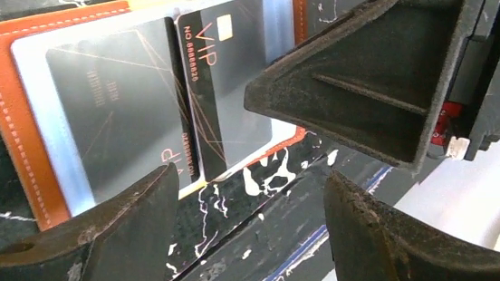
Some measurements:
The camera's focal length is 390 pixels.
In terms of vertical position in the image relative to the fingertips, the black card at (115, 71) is further up.
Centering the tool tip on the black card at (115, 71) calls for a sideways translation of 5.4 cm left.
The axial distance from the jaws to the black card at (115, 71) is 3.6 cm.
